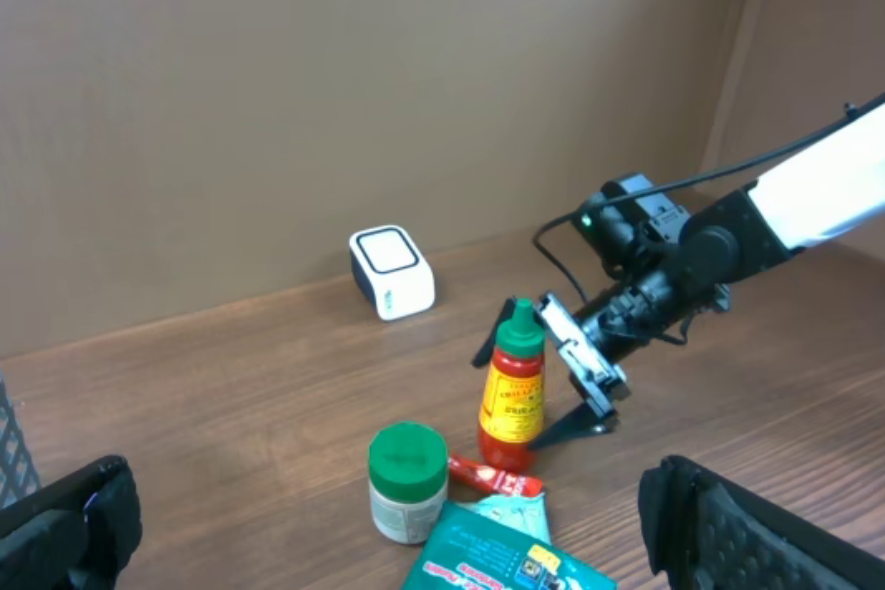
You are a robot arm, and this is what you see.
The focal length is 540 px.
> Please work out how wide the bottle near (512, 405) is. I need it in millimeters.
around 49 mm
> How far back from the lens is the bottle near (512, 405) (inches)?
around 18.8 in
